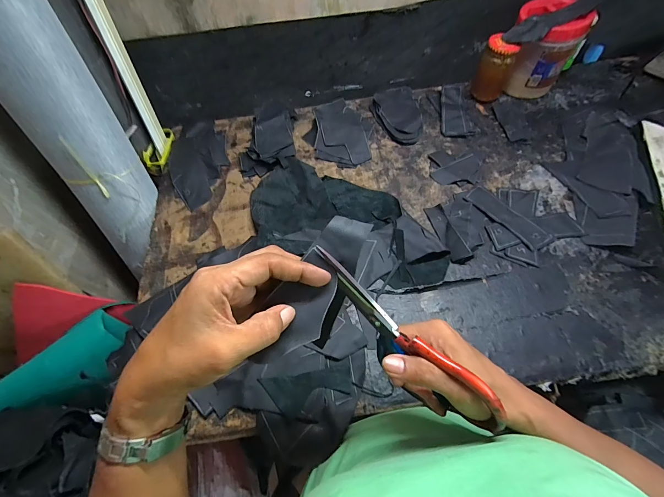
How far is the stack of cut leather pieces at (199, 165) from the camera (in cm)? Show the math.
Edge pixels: (199, 121), (199, 207)
Real size: about 17.0 cm
Size in the image = 207 - 121 = 86 px
Focal length: about 310 px
Depth = focal length * real size / size in the image = 310 * 17.0 / 86 = 61.3 cm
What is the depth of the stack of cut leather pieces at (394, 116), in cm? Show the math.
Edge pixels: (401, 86), (401, 144)
Real size: about 12.1 cm
Size in the image = 144 - 86 = 58 px
Depth = focal length * real size / size in the image = 310 * 12.1 / 58 = 64.7 cm
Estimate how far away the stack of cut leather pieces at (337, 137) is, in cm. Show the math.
Edge pixels: (341, 98), (340, 166)
Real size: about 13.7 cm
Size in the image = sqrt((341 - 340)^2 + (166 - 98)^2) = 68 px
Depth = focal length * real size / size in the image = 310 * 13.7 / 68 = 62.5 cm
